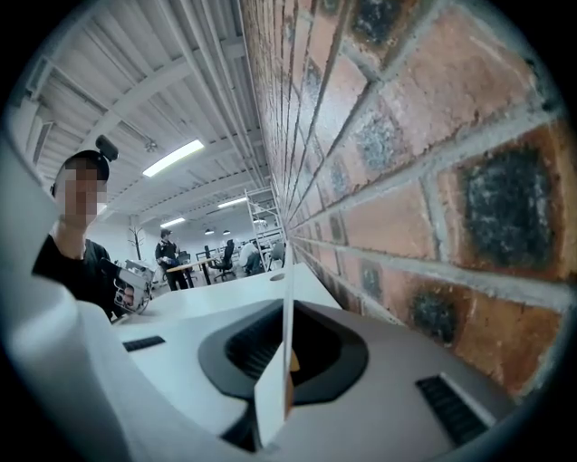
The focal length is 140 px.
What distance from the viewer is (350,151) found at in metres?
0.116

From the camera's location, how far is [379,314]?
0.129 meters

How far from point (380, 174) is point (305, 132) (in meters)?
0.176

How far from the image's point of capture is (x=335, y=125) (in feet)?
0.395

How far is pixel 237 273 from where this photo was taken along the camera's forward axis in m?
4.041

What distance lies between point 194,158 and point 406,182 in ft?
11.026

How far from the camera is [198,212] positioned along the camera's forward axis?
14.601 ft

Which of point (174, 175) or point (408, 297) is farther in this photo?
point (174, 175)

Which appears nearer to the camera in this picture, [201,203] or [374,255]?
[374,255]

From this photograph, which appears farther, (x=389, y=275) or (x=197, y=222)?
(x=197, y=222)

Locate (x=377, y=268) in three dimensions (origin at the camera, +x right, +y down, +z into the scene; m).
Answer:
(0.091, 0.038, 0.124)

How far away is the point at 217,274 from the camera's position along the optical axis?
4115 mm

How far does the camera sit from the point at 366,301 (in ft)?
0.511

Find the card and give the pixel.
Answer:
(287, 344)

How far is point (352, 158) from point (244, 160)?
3089 mm

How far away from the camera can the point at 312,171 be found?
23.7cm

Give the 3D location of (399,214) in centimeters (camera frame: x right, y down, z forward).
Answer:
(7.9, -1.2, 8.3)

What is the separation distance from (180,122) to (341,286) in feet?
9.412
